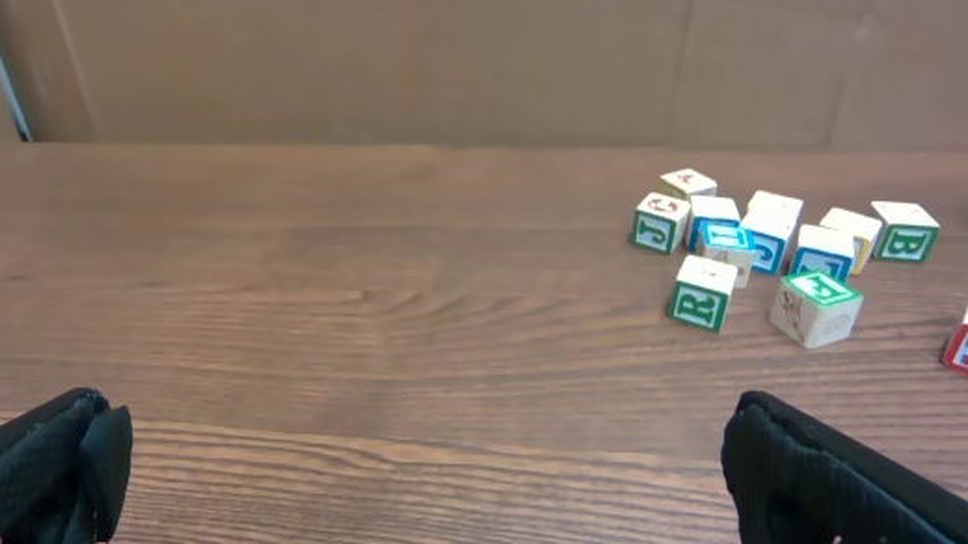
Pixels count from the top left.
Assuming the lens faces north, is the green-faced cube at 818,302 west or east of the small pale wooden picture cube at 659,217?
east
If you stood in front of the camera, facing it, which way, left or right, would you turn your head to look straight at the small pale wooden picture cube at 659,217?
left
